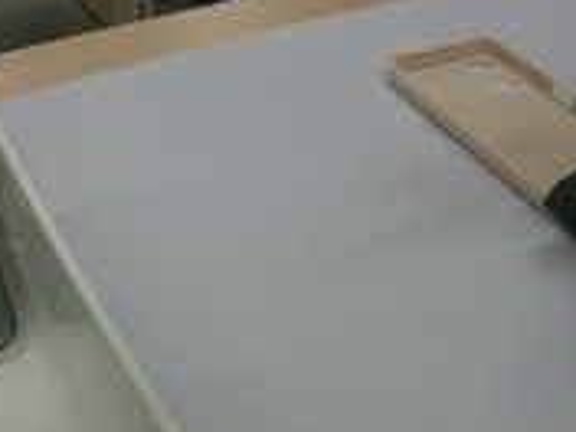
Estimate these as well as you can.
Estimate, in the real 3D scene, the distance from the white tray seen at x=119, y=368 to the beige phone case seen at x=512, y=112.
[A] 32.6 cm
[B] 75.0 cm
[C] 49.4 cm
Answer: A
Tell me how far into the scene the white tray seen at x=119, y=368 sits, measured from the camera.
[A] 14.6 cm
[B] 8.3 cm
Answer: A
I need to know which is nearer the camera, the surface at x=80, y=8 or the beige phone case seen at x=512, y=112.
[A] the surface at x=80, y=8
[B] the beige phone case seen at x=512, y=112
Answer: B
How far away does the surface at x=423, y=80 sit from the point where this was shot?
[A] 23.9 cm
[B] 79.3 cm
[C] 43.5 cm
[D] 144.4 cm
Answer: C
What's the extra depth of the surface at x=217, y=63 beyond the surface at x=11, y=283?
[A] 18.5 cm
[B] 39.6 cm
[C] 12.6 cm
[D] 27.1 cm
Answer: A
Which is at a greater distance from the camera, the surface at x=73, y=27 or the surface at x=306, y=63?
[A] the surface at x=73, y=27
[B] the surface at x=306, y=63
Answer: A
